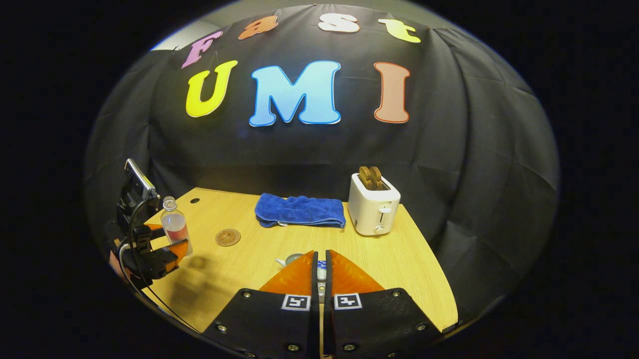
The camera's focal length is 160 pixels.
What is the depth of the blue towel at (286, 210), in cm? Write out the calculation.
True size ≈ 33.1 cm
Edges: (254, 210), (343, 211)
Size in the image = √((343 - 254)² + (211 - 210)²) = 89 px
Distance = focal length · true size / size in the image = 160 · 33.1 / 89 = 59.5 cm
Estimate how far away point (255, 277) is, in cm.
31.0
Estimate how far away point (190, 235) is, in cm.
40.6
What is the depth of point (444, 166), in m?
0.513
